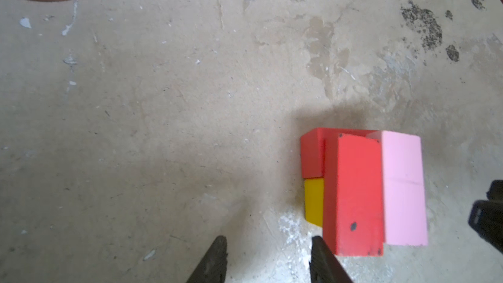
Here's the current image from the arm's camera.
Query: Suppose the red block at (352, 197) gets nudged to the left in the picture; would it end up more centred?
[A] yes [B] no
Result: [A] yes
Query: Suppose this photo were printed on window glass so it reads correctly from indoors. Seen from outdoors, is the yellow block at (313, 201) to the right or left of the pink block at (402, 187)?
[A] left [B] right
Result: [B] right
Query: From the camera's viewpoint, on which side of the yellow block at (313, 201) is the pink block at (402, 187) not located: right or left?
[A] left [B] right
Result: [A] left
